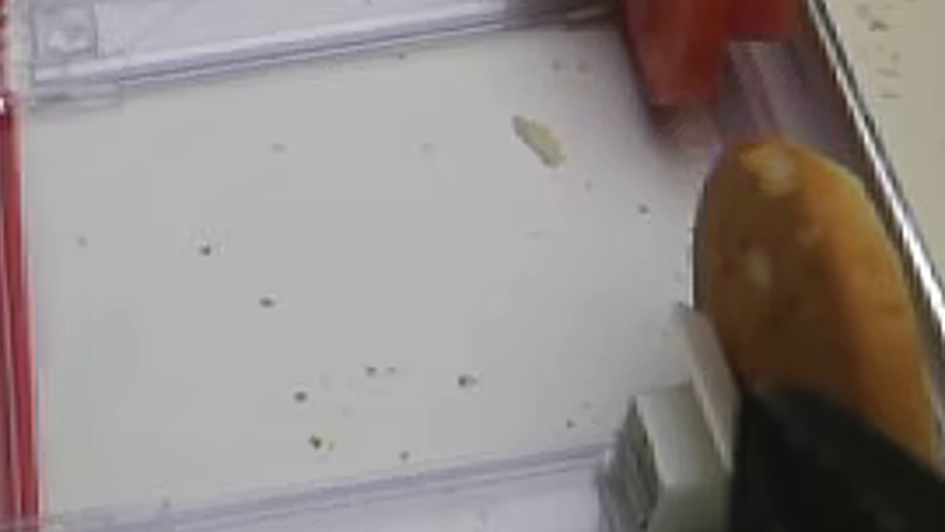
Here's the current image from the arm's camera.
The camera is 32.5 cm above the tabletop.
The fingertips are 20.9 cm off the tabletop.
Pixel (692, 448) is 4.5 cm above the tabletop.
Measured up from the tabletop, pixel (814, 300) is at 8.4 cm.
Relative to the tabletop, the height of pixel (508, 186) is 0.0 cm.
